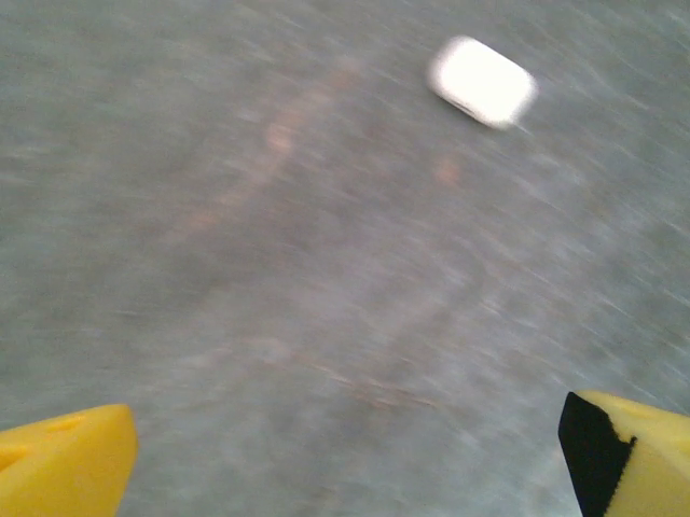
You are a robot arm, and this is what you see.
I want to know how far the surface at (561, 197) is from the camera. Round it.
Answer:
Approx. 27 centimetres
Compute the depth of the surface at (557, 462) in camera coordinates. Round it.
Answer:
Approx. 24 centimetres
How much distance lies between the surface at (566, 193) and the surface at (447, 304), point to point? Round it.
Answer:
Approx. 11 centimetres
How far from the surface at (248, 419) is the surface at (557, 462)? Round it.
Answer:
Approx. 18 centimetres
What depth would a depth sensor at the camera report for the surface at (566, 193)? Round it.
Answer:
Approx. 27 centimetres
